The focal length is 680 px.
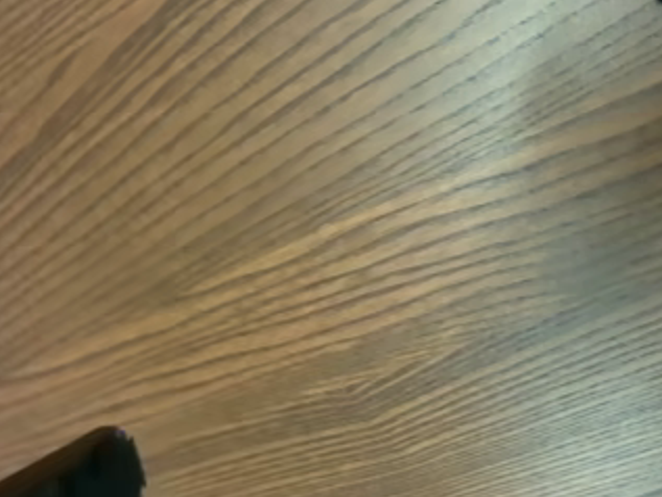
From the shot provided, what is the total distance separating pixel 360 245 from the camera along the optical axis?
0.30m

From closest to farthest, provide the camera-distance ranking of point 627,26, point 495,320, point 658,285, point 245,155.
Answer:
point 627,26 < point 658,285 < point 495,320 < point 245,155

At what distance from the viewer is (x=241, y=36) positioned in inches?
11.22

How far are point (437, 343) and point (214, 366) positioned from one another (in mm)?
118

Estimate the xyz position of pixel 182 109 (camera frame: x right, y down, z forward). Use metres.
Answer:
(-0.064, -0.061, 0.308)

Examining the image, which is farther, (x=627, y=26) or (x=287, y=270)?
(x=287, y=270)

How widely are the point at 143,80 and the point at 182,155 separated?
0.04m

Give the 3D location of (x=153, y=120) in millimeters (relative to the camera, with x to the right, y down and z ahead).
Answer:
(-78, -58, 316)

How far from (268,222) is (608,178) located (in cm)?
14.8

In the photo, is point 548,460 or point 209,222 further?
point 209,222

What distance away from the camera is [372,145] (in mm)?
278

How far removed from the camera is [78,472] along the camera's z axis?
0.09m

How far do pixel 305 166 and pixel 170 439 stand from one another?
0.583 ft

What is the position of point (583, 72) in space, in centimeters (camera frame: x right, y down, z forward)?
(9.2, -6.5, 23.5)

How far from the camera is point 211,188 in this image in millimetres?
316

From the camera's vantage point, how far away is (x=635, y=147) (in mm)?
236

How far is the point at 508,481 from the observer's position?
0.31 m

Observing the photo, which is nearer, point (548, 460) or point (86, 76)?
point (548, 460)

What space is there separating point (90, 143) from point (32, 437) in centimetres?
19.0

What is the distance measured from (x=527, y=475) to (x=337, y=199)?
0.15 meters

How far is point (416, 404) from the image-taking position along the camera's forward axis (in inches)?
12.30

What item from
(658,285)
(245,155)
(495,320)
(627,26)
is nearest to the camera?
(627,26)

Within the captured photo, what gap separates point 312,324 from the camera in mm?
320
